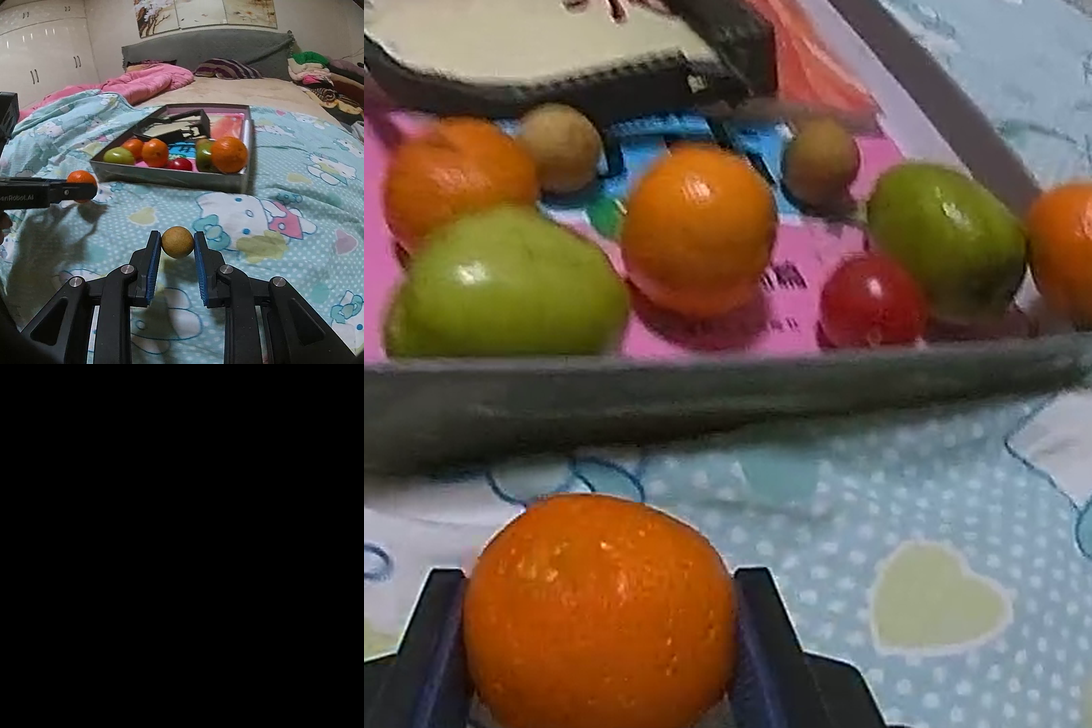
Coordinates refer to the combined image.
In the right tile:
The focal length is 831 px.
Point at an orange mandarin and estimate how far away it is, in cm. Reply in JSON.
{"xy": [600, 623], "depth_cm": 9.8}
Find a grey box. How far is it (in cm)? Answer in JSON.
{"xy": [682, 400], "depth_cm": 16.9}
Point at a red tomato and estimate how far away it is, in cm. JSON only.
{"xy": [870, 302], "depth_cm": 19.7}
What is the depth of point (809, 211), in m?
0.249
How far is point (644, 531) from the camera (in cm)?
10.7
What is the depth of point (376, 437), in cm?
15.6
